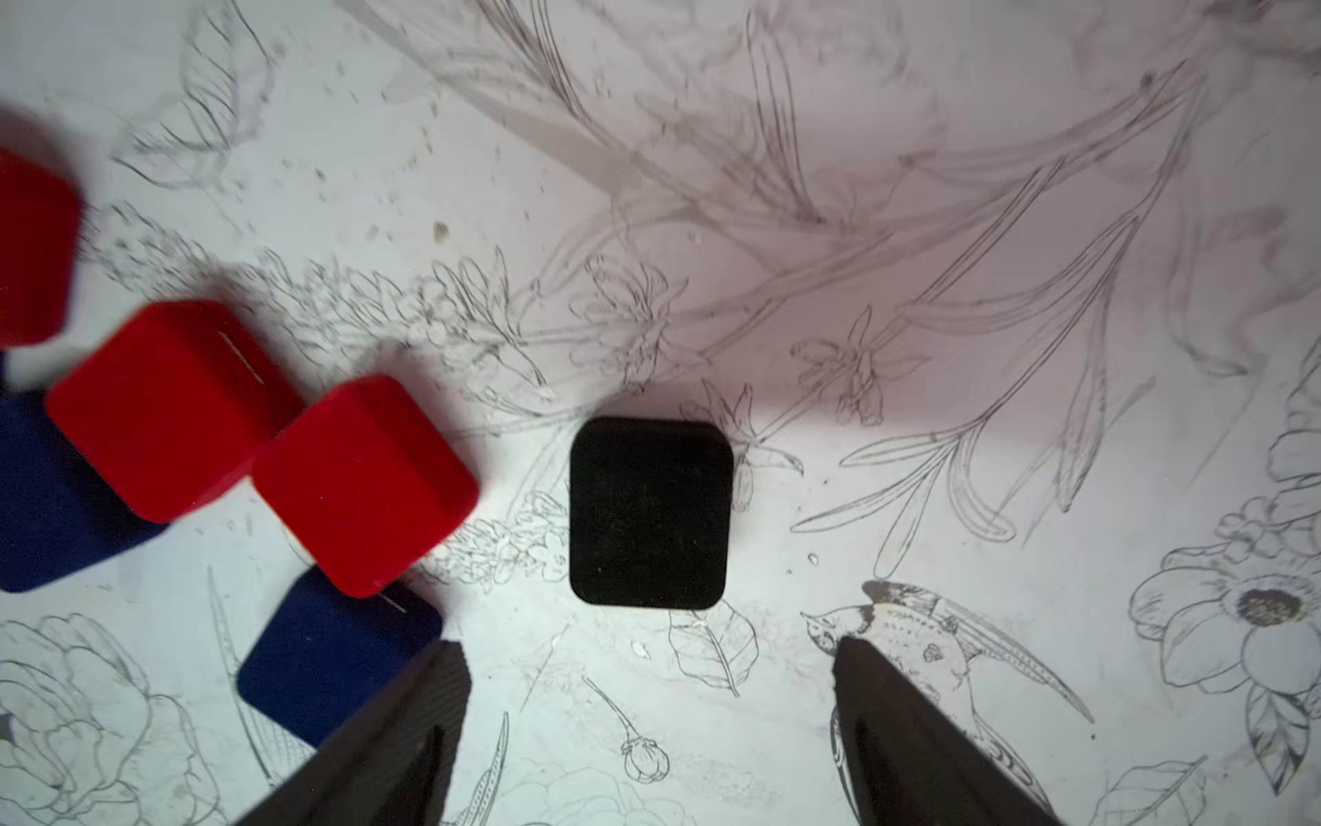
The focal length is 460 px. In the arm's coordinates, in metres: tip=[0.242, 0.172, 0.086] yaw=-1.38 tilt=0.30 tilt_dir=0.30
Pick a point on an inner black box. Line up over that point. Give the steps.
Inner black box: pixel (649, 469)
Spot straight below the gripper: (658, 539)
Offset right in the image ≈ -0.003 m
Offset up in the image ≈ 0.023 m
Image right, in the arm's axes = (cos(yaw), sin(yaw)) = (cos(-1.38), sin(-1.38)) = (0.190, -0.982)
Image up, in the arm's axes = (-sin(yaw), cos(yaw)) = (0.982, 0.190)
Move = offset right * image right + offset up * image up = -0.003 * (0.190, -0.982) + 0.023 * (0.982, 0.190) = (0.022, 0.007) m
Goal = tip + move = (0.242, 0.172) + (0.022, 0.007) = (0.264, 0.179) m
Length of the move = sqrt(0.022^2 + 0.007^2) = 0.023 m
Lined up before the move (within 0.02 m)? 0.023 >= 0.02, so no
